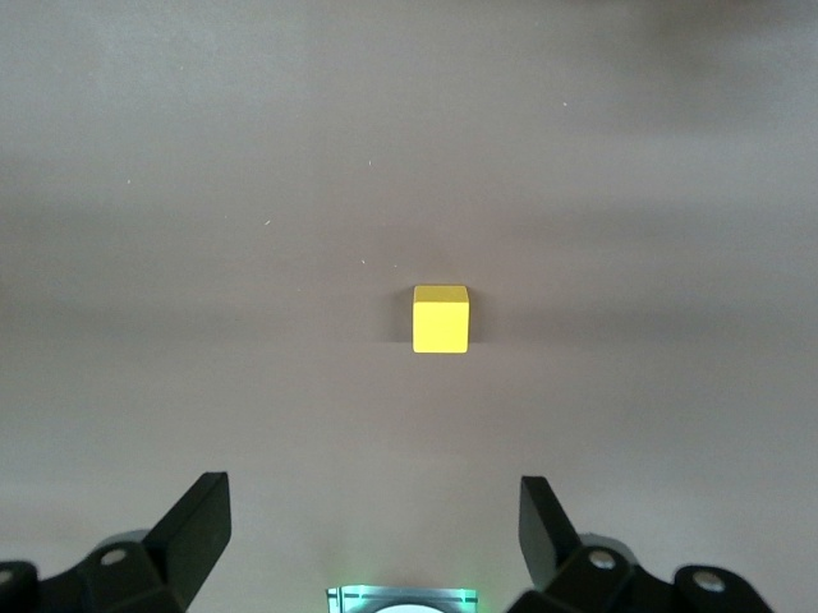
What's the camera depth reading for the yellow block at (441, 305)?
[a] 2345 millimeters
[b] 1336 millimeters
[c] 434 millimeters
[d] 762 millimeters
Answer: [c] 434 millimeters
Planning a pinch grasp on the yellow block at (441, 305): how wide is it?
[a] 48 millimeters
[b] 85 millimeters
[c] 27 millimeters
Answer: [a] 48 millimeters
